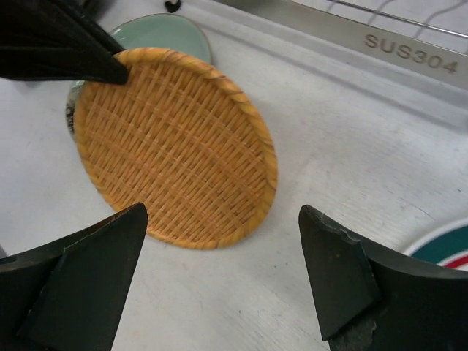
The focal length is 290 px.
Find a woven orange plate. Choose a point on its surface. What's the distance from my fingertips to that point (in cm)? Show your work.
Where the fingertips would meet: at (222, 211), depth ≈ 14.9 cm
Woven orange plate: at (174, 140), depth ≈ 22.5 cm
Ahead = object depth - fingertip depth = 22.5 - 14.9 = 7.6 cm
Right of the fingertips ≈ -4.1 cm
Down from the fingertips ≈ -4.7 cm
Total distance = sqrt(ahead^2 + right^2 + down^2) = sqrt(7.6^2 + (-4.1)^2 + (-4.7)^2) = 9.8 cm
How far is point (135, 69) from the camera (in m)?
0.200
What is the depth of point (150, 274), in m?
0.284
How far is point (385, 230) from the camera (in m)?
0.231
